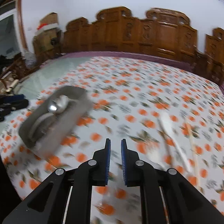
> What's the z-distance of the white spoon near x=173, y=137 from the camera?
20.5 cm
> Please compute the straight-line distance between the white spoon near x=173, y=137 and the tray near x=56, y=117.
31.4 cm
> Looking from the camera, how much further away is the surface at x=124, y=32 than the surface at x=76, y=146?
82.1 cm
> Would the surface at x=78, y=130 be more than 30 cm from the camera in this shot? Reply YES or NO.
NO
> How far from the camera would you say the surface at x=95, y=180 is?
6.2 cm
